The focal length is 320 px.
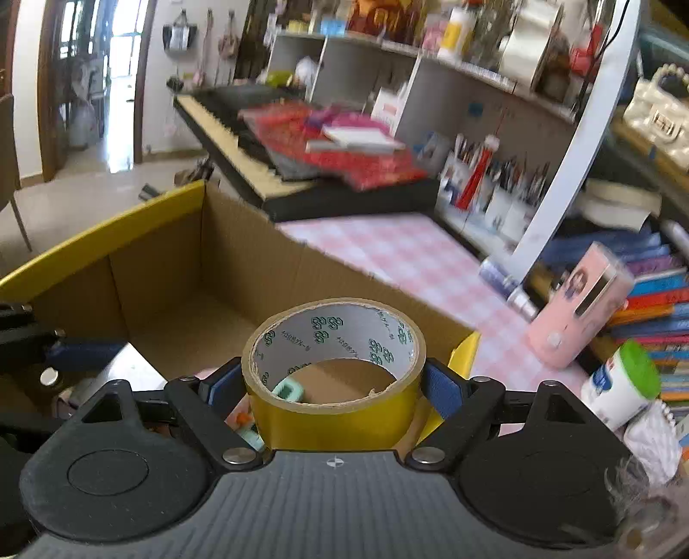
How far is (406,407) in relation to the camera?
113 mm

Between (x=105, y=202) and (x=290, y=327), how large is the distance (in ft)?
6.902

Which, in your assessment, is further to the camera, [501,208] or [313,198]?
[501,208]

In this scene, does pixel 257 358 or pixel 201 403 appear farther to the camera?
pixel 257 358

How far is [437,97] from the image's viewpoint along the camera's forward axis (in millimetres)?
653

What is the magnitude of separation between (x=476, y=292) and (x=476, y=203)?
0.319 metres

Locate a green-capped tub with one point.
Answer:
(625, 383)

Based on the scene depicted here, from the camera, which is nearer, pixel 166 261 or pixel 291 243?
pixel 291 243

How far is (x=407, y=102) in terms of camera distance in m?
0.629

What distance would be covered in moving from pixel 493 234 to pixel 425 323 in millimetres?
522

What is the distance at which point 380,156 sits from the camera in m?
0.563

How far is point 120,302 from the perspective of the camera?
0.214 metres

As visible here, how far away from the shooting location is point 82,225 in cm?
141.2

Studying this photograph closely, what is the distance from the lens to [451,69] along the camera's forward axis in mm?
606

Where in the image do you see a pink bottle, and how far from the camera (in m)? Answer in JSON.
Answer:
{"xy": [581, 310], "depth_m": 0.304}

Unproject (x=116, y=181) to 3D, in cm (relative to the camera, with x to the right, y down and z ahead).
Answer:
(-153.7, -74.3, 180.7)

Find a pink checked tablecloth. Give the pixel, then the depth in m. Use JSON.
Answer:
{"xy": [401, 254], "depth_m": 0.459}

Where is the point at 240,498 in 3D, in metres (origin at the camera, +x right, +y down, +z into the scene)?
(-0.016, 0.036, 0.044)

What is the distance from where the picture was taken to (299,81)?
1024mm

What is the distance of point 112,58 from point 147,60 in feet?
4.256
